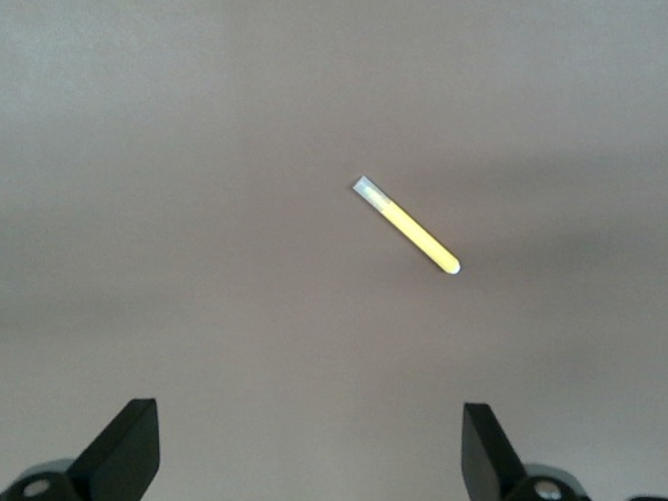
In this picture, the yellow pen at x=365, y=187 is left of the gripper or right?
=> right
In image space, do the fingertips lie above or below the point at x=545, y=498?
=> above
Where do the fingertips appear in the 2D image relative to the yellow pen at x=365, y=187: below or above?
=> below
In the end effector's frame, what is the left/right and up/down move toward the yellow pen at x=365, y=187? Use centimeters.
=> 2.9 to the right / 5.8 up
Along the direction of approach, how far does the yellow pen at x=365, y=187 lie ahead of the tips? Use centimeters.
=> 33.1
